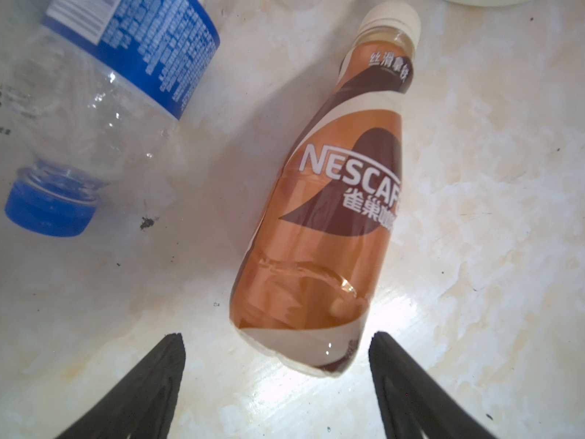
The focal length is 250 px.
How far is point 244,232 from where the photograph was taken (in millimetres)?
144

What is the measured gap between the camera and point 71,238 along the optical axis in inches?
5.06

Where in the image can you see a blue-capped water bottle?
(91, 113)

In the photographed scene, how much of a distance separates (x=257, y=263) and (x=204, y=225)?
6.0 centimetres

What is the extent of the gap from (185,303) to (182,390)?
0.047m

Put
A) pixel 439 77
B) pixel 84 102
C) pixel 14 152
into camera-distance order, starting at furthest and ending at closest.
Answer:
pixel 439 77 > pixel 14 152 > pixel 84 102

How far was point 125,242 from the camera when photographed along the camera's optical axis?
13.3cm

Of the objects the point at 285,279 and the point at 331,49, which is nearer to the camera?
the point at 285,279

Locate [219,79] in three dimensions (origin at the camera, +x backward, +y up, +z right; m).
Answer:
(-0.138, 0.077, -0.043)

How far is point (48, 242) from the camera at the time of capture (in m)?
0.127

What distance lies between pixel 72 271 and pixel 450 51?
26.1cm

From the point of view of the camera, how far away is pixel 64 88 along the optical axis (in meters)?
0.085

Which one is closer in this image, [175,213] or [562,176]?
[175,213]

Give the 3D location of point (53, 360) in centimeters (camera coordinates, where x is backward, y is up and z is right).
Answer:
(-13.0, -7.3, -13.3)

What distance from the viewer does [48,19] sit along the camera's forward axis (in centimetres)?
7.7

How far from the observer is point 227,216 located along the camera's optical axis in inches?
5.59

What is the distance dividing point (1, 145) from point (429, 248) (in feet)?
0.837

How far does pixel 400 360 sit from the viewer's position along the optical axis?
8.1 cm
